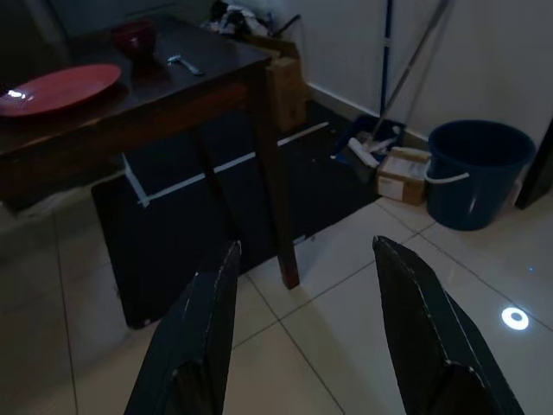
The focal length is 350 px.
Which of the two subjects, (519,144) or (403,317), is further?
(519,144)

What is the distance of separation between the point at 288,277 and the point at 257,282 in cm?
11.6

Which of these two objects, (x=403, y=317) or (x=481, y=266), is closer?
(x=403, y=317)

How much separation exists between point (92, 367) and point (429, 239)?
1.05 m

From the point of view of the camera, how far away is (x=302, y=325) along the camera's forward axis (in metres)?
0.96

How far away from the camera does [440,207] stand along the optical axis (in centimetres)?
112.1

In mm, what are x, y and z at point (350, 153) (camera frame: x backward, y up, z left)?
(-1454, 215, -292)

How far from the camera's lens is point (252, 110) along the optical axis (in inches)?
26.51

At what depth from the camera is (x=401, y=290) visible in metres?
0.09

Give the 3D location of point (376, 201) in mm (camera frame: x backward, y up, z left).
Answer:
(-1285, 17, -352)

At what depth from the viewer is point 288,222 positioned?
89.6cm

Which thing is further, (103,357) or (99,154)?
(103,357)

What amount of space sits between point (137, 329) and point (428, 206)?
998 millimetres

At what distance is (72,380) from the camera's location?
0.92m

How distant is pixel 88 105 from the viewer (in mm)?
584

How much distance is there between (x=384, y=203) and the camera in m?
1.27

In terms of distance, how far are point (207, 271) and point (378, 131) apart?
60.99 inches

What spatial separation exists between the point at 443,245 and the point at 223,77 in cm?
85.2

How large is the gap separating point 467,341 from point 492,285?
1067mm

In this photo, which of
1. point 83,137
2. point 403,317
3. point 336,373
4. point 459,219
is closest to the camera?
point 403,317

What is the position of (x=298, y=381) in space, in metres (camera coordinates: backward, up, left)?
(-0.855, -0.430, -0.046)

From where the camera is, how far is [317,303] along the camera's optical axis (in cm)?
100.6

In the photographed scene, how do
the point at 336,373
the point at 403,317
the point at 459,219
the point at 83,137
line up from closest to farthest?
1. the point at 403,317
2. the point at 83,137
3. the point at 336,373
4. the point at 459,219
